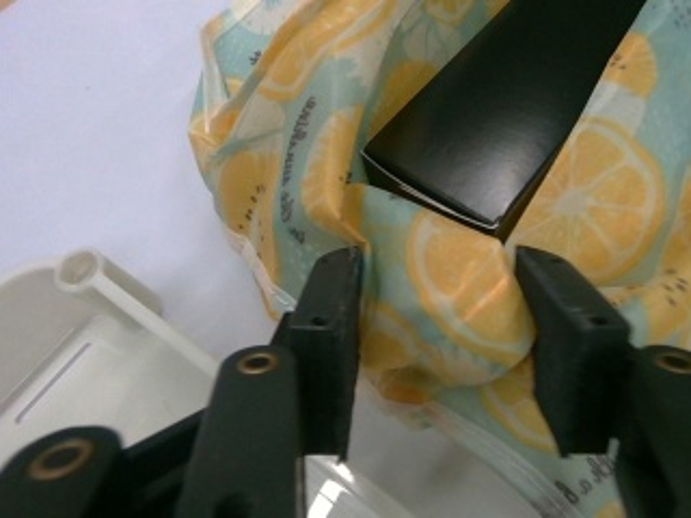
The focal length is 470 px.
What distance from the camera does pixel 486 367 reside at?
85 millimetres

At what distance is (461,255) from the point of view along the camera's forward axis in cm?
9.1

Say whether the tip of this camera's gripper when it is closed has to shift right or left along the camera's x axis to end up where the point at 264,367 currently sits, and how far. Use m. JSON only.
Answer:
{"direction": "left", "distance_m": 0.032}

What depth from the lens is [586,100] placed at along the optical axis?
0.451ft

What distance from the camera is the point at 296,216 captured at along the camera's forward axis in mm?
116

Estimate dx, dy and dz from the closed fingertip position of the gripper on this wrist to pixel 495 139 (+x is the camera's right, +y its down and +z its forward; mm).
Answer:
(25, -43, 25)

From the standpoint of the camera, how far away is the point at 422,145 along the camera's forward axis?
0.141m

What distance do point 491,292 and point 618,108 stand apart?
3.05 inches

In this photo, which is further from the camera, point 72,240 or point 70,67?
point 70,67

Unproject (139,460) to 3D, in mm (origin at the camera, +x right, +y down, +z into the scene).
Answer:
(-27, 27, 64)

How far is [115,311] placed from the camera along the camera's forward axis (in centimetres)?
17.6

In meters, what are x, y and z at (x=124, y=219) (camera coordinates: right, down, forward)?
(-0.099, -0.018, 0.220)

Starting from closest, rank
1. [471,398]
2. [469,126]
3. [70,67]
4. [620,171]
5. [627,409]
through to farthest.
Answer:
[627,409], [471,398], [620,171], [469,126], [70,67]

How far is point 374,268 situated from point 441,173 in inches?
1.97

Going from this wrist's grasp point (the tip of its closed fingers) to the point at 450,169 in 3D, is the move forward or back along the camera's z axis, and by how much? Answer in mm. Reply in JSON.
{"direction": "forward", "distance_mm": 23}

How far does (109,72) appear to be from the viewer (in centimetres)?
27.2

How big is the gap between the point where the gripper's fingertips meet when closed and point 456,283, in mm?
24

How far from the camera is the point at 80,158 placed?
24.4cm

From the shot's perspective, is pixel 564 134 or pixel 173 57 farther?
pixel 173 57

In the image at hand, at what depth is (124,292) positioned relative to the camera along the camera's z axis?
0.156m

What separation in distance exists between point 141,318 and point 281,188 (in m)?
0.066

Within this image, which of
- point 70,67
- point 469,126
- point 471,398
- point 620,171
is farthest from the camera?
point 70,67

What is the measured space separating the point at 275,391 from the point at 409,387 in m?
0.044

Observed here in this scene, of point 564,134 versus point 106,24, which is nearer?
point 564,134

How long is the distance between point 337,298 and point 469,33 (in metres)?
0.124

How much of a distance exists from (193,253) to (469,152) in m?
0.125

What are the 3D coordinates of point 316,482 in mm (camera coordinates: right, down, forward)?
(-9, 71, 150)
